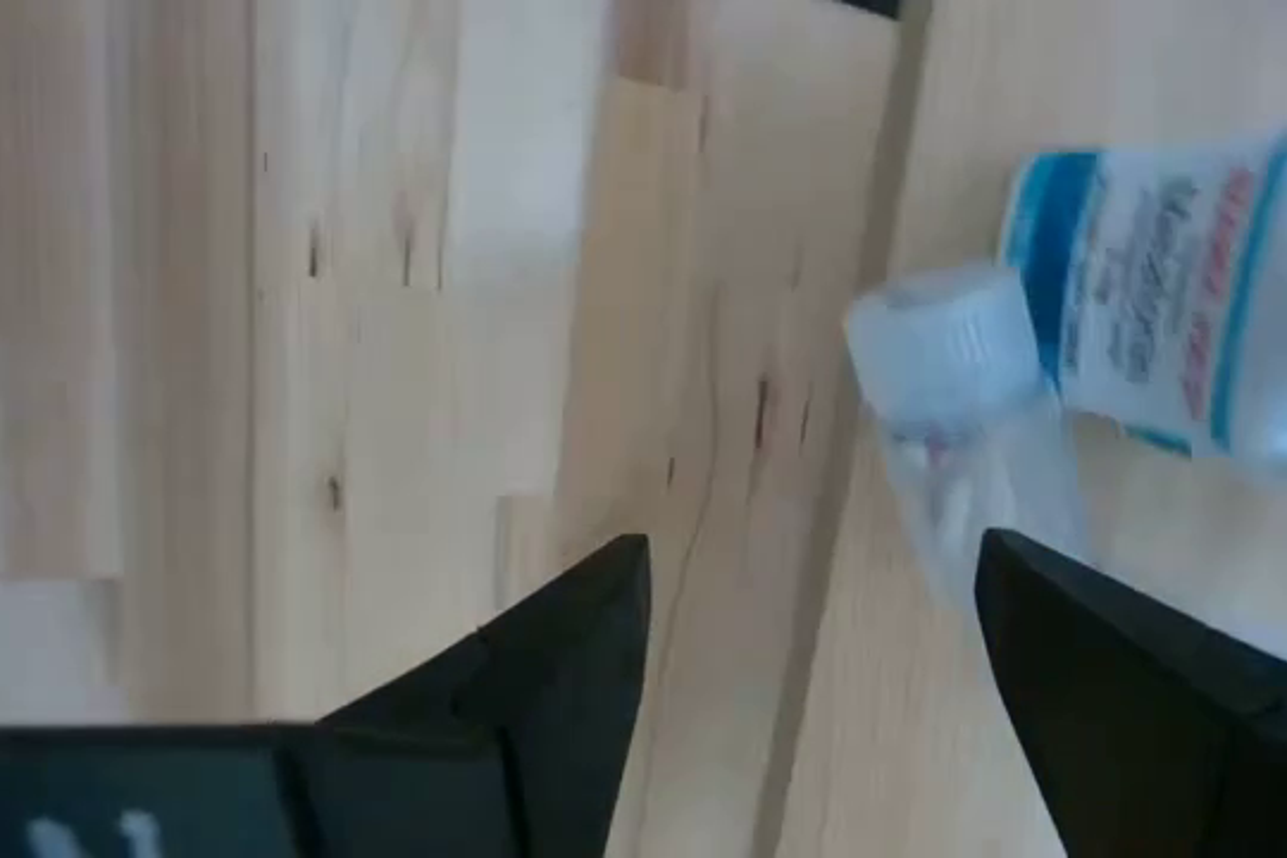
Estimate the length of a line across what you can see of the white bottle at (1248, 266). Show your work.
True span ≈ 4.9 cm
Opposite edges: (1248, 141), (1248, 468)
Apparent span = 468 - 141 = 327 px
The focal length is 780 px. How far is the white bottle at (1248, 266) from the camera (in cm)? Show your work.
Depth = focal length × true span / apparent span = 780 × 4.9 / 327 = 11.7 cm
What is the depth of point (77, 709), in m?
0.24
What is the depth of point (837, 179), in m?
0.30
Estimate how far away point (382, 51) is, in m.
0.23
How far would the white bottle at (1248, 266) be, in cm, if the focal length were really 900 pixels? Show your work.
Depth = focal length × true span / apparent span = 900 × 4.9 / 327 = 13.5 cm
